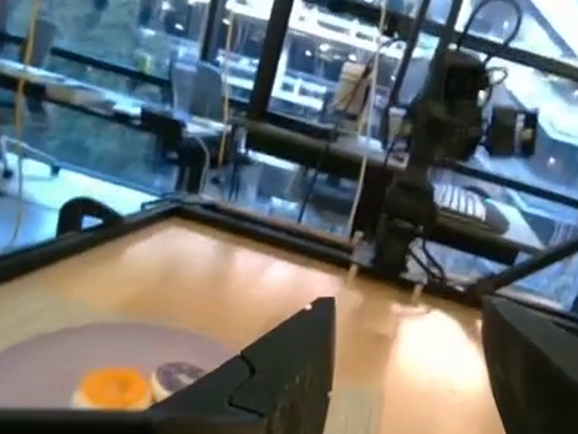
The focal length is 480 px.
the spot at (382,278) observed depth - 30 inches
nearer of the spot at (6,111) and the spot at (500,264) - the spot at (500,264)
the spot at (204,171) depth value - 99 inches
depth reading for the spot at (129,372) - 14 inches
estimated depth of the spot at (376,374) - 19 inches
